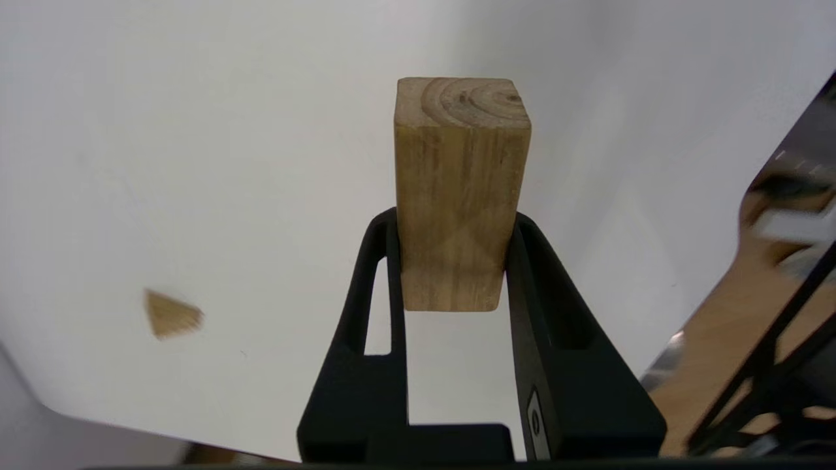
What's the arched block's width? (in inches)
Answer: ~1.1 inches
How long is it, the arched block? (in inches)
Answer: ~2.5 inches
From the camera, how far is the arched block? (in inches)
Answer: ~3.8 inches
